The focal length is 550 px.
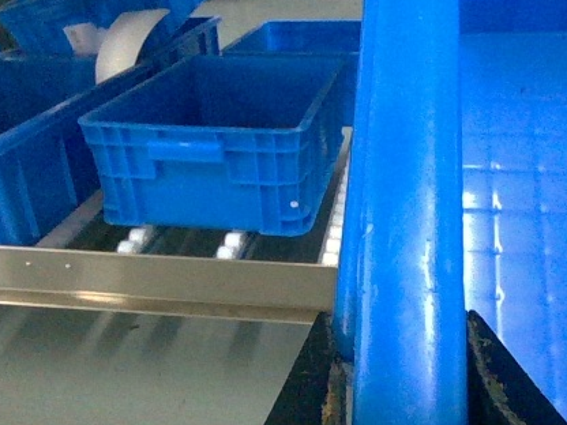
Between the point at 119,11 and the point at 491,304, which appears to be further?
the point at 119,11

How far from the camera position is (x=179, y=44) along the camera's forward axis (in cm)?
109.4

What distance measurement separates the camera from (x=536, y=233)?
0.23m

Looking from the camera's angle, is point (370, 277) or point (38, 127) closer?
point (370, 277)

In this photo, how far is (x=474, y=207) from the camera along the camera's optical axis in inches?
9.40

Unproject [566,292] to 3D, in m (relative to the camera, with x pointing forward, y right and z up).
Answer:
(0.227, 0.123, -0.035)

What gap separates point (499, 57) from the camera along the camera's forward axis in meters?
0.28

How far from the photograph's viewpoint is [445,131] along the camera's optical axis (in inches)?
3.57

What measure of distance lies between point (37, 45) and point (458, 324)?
112.6cm

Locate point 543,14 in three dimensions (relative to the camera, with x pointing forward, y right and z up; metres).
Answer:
(0.274, 0.136, 0.104)

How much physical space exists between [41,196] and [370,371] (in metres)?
0.79

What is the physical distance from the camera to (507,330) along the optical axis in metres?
0.21

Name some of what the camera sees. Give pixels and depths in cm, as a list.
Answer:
- blue box (214,150): 70.1 cm
- white roll (121,37): 100.1 cm

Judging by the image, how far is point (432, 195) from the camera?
8.6 cm

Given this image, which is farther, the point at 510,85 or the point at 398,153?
the point at 510,85

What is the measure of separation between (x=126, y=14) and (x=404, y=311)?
1074mm

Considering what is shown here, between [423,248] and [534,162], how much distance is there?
0.19m

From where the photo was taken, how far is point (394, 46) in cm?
9.9
